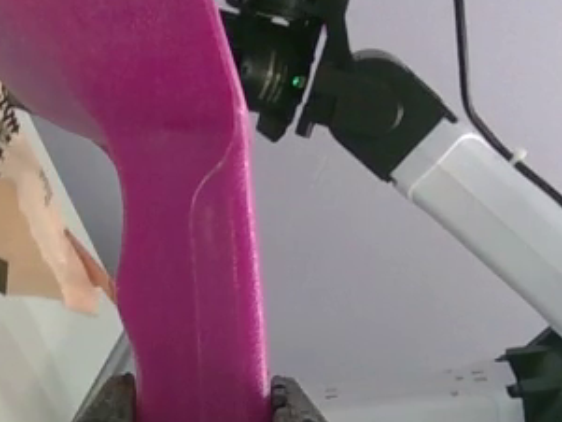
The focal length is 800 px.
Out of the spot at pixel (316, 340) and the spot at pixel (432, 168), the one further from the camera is the spot at pixel (316, 340).
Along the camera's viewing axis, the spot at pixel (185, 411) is 12 cm out.
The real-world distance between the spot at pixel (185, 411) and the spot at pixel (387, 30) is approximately 72 cm.
